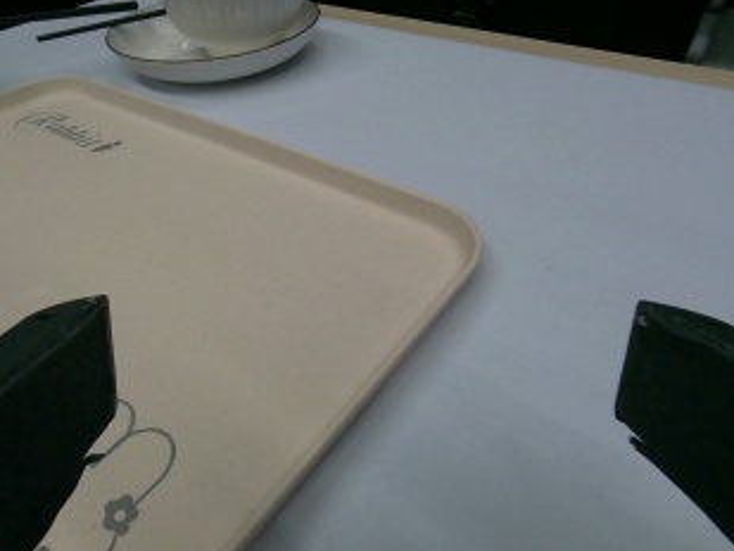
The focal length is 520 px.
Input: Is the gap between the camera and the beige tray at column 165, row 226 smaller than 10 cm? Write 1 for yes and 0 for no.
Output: 0
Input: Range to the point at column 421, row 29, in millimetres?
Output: Maybe 457 mm.
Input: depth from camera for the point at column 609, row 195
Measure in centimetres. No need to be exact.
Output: Roughly 28 cm from the viewpoint.
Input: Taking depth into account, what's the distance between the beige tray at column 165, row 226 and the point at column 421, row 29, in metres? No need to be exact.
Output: Just about 0.31 m.
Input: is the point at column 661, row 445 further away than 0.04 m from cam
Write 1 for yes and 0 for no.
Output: 1
